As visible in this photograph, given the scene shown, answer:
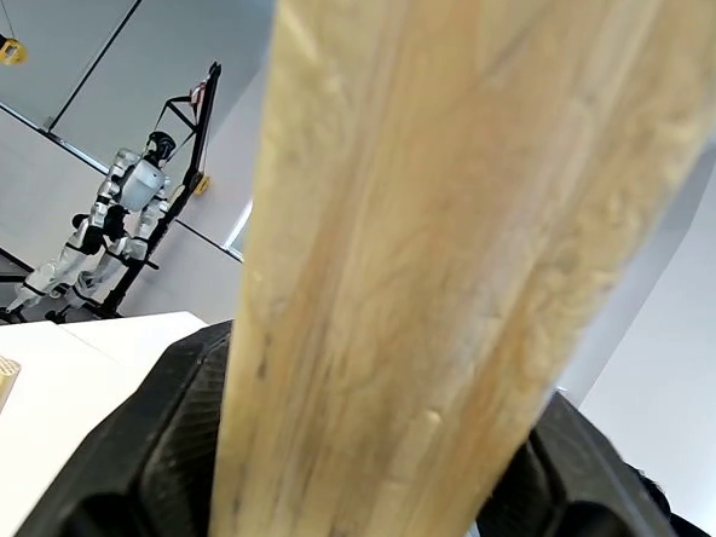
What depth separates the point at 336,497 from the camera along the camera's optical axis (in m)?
0.06

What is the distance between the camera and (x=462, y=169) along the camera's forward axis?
0.07m

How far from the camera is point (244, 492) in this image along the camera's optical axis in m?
0.06

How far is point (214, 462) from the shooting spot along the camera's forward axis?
0.06 metres

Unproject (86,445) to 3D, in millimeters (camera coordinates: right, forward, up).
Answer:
(-42, 55, -27)

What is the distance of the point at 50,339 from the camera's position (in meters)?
0.70

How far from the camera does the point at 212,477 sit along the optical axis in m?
0.06

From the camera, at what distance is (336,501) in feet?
0.20

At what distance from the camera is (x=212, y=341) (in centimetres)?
7.1

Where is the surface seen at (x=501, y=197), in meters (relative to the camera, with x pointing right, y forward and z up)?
(0.025, 0.066, 0.012)

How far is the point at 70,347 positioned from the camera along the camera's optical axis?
0.71 meters
